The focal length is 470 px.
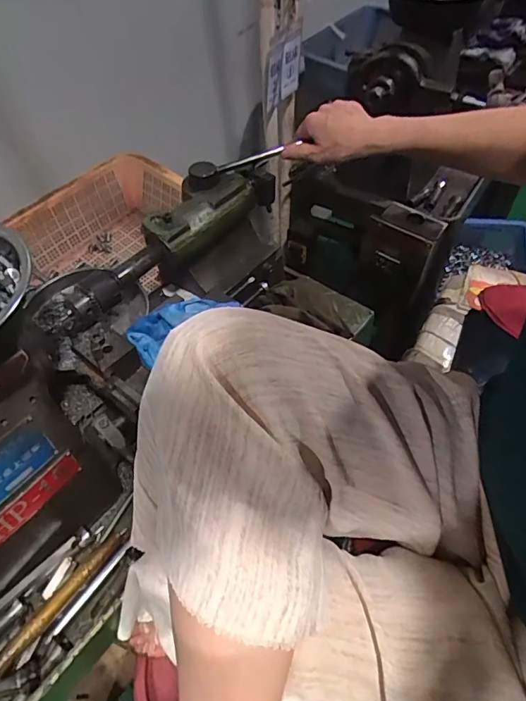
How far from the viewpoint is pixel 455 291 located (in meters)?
0.772

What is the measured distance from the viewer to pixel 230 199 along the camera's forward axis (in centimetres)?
56.0

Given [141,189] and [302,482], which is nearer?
[302,482]

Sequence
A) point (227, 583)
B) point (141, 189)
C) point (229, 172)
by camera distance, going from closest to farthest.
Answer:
point (227, 583), point (229, 172), point (141, 189)

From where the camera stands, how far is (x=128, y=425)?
499 millimetres

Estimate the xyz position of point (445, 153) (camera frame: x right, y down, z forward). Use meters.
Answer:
(0.183, -0.198, 0.461)

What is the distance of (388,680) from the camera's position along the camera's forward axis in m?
0.332

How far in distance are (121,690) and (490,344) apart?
0.870m

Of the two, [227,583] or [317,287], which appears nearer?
[227,583]

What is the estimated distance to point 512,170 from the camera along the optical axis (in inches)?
17.60

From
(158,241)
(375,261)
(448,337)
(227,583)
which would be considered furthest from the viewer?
(375,261)

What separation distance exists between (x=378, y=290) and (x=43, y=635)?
755 millimetres

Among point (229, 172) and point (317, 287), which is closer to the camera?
point (229, 172)

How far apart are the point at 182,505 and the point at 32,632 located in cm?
28.9

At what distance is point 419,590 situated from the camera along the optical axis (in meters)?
0.381

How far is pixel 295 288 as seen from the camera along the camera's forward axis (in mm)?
706

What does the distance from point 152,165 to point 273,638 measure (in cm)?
71.3

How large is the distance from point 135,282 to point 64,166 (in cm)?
81.8

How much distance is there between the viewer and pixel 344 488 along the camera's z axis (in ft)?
1.193

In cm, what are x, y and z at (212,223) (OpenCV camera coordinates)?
(-6.0, -15.1, 54.4)

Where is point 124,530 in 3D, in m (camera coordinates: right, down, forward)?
(-0.163, 0.212, 0.556)

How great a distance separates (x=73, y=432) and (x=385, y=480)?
1.008 feet

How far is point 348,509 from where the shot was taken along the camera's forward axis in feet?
1.265
